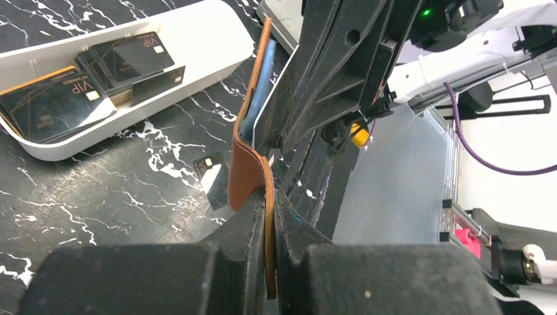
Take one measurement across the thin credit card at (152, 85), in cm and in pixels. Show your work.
Real size ~ 8.3 cm
Edge pixels: (131, 95), (184, 72)
Apparent size = sqrt((184 - 131)**2 + (95 - 72)**2) = 58 px
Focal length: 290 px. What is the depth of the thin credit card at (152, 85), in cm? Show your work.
Distance from the camera = focal length * real size / apparent size = 290 * 8.3 / 58 = 41.5 cm
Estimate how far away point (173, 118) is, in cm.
44.0
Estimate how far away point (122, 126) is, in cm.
37.2
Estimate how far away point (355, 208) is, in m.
0.629
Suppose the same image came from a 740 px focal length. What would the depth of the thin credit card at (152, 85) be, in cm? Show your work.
Distance from the camera = focal length * real size / apparent size = 740 * 8.3 / 58 = 105.9 cm
